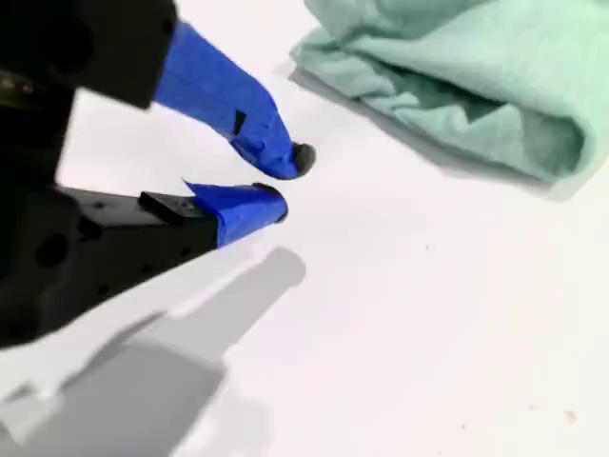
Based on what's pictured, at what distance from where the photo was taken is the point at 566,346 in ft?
0.33

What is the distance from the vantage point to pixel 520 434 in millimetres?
91

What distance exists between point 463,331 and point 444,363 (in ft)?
0.04

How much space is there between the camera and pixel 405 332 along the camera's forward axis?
11.4cm

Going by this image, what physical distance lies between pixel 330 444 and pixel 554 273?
0.251 feet

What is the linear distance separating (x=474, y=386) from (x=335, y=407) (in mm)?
34

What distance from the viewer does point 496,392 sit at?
98 mm

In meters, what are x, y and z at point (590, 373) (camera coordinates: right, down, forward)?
(0.060, 0.039, 0.096)

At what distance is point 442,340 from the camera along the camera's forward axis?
11.0 cm

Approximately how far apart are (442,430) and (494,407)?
1.3 centimetres

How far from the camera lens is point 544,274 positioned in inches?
4.55

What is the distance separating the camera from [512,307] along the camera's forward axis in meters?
0.11

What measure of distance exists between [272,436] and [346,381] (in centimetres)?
2.3

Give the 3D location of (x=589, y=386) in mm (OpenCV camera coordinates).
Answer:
(59, 41, 94)

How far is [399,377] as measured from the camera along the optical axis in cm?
10.6

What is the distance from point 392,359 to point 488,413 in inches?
0.99

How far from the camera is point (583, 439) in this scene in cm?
8.8

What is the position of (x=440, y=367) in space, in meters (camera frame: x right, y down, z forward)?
(0.029, 0.041, 0.105)
